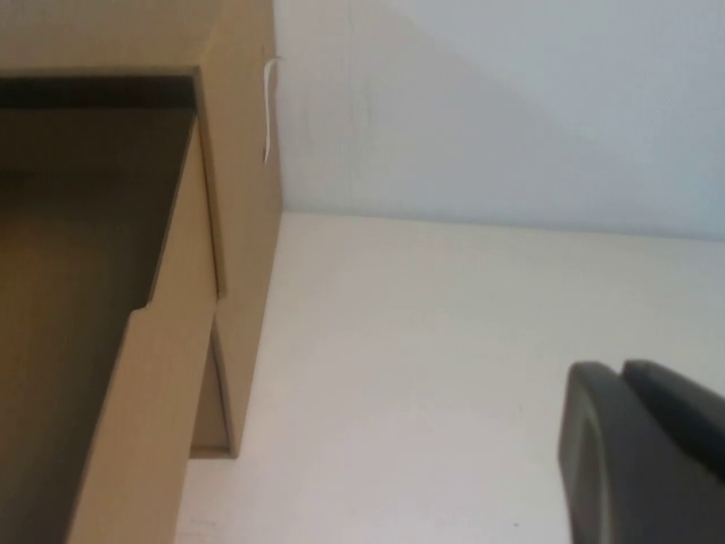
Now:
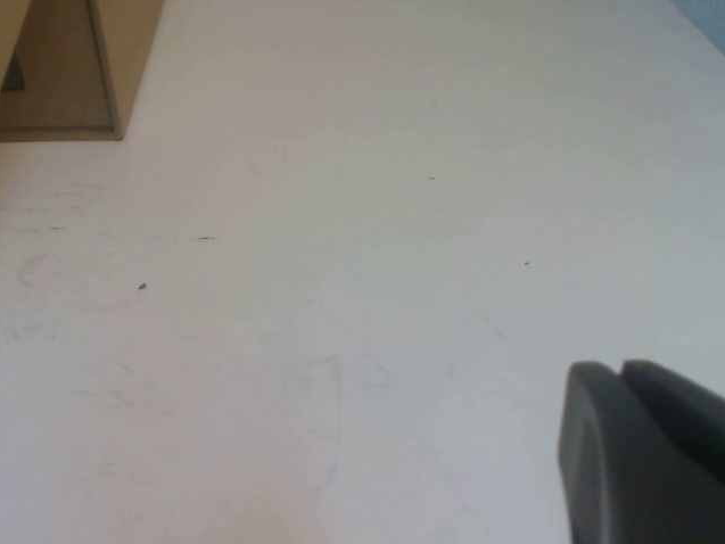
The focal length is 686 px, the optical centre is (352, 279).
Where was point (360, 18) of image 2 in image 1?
[458, 283]
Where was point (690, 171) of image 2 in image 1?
out of view
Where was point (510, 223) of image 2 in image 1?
out of view
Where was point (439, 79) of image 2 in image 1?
[534, 376]
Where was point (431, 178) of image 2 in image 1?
[526, 526]
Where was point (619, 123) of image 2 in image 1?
hidden
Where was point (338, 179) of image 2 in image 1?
[438, 524]
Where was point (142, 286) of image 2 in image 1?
out of view
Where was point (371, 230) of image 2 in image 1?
out of view
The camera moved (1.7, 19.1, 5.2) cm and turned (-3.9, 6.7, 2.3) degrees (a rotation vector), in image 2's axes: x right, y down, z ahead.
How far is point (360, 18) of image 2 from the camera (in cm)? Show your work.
In image 1: (458, 283)
Lens distortion: small
Without the rotation = (458, 283) rotated by (3.9, -6.7, -2.3) degrees = (376, 234)
Parallax in y = 234 − 18 = 216 px
Pixels from centre = 234 − 279 = -45 px
Depth = (focal length × move down − pixels from centre × move ahead) ÷ parallax = (686 × 19.1 − (-45) × 5.2) ÷ 216 = (13102.6 − (-234)) ÷ 216 = 13336.6 ÷ 216 = 61.7 cm
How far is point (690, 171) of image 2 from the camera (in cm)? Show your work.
In image 1: out of view, so can't triangulate
Estimated depth ≈ 44.5 cm
